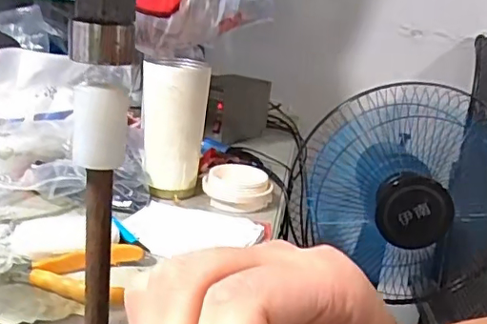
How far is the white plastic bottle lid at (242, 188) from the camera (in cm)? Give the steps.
Opposite edges: (202, 188), (273, 188)
Actual size ≈ 9.2 cm
Size in the image = 273 − 202 = 71 px
Focal length ≈ 550 px
Distance from the camera = focal length × actual size ÷ size in the image = 550 × 9.2 ÷ 71 = 71.3 cm
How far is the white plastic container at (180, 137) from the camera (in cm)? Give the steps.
Opposite edges: (177, 59), (171, 198)
Actual size ≈ 17.5 cm
Size in the image = √((177 − 171)² + (198 − 59)²) = 139 px
Distance from the camera = focal length × actual size ÷ size in the image = 550 × 17.5 ÷ 139 = 69.2 cm
